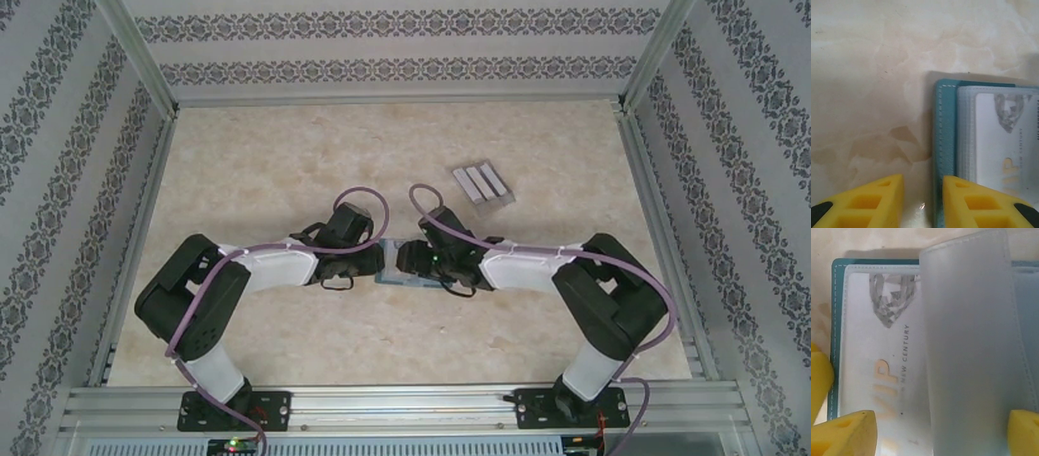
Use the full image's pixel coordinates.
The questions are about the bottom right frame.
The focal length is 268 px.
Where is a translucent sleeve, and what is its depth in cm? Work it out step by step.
Location: (972, 361)
Endpoints: (927, 361), (1025, 353)
Size in pixels = √((1025 - 927)² + (361 - 353)²) = 98 px
Actual size ≈ 3.5 cm
Distance = focal length · actual size / size in pixels = 268 · 3.5 / 98 = 9.6 cm
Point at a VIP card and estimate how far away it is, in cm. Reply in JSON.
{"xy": [877, 361], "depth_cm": 11.4}
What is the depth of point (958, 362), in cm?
9.5
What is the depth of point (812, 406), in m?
0.12
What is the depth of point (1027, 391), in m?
0.09
